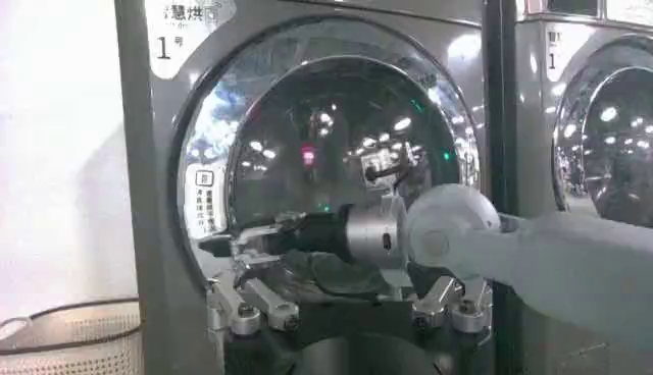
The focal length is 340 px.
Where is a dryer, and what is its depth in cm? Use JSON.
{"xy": [309, 92], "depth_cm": 56.6}
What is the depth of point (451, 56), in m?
0.637
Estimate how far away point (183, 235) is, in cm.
50.9
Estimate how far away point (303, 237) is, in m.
0.409
